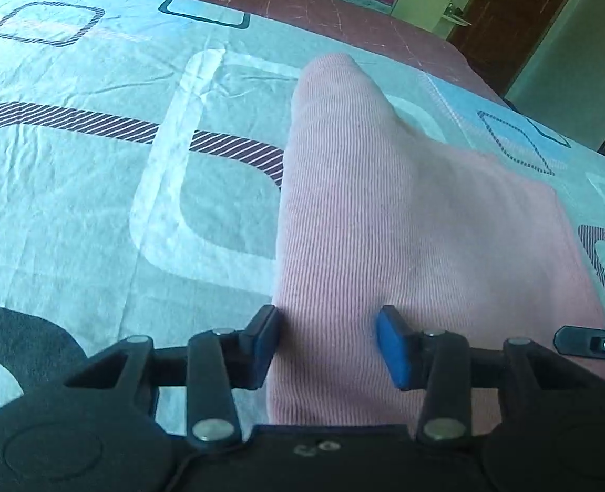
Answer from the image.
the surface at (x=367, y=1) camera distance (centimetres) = 202.9
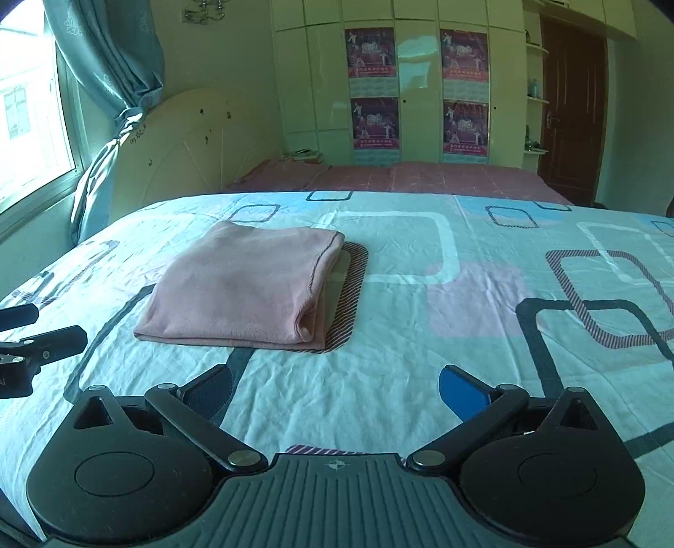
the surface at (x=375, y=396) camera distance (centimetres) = 26.7
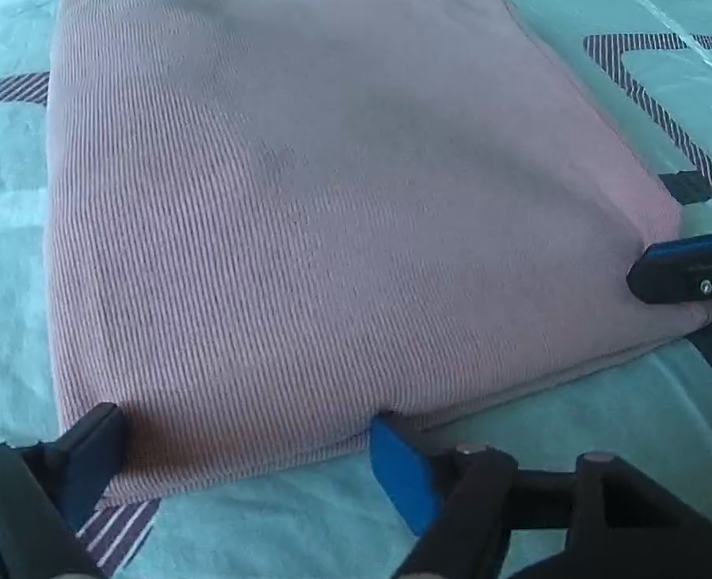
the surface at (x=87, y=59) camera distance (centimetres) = 20.4
